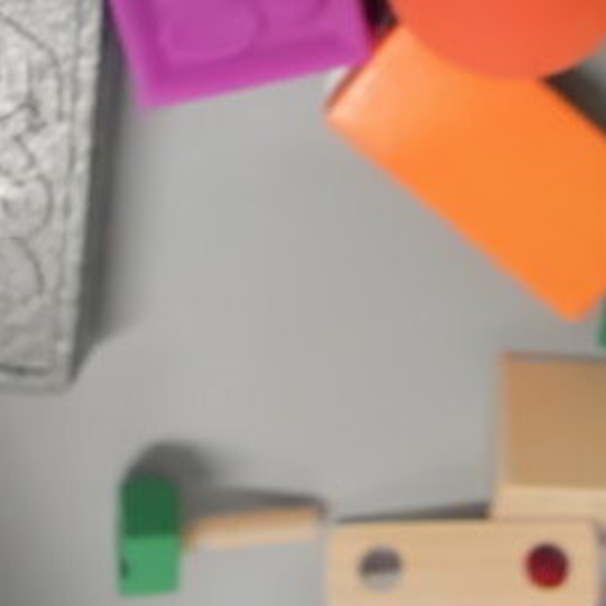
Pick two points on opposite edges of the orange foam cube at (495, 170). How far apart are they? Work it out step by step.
Real span ≈ 4.4 cm
Edge pixels: (452, 223), (557, 95)
Span in pixels = √((557 - 452)² + (223 - 95)²) = 166 px
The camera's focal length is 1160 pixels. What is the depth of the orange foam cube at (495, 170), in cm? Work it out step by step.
Distance from the camera = focal length × real span / span in pixels = 1160 × 4.4 / 166 = 30.7 cm
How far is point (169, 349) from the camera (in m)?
0.339
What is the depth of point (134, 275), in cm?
33.2
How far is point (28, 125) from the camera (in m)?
0.293
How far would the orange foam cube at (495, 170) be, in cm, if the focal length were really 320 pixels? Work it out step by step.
Distance from the camera = focal length × real span / span in pixels = 320 × 4.4 / 166 = 8.5 cm
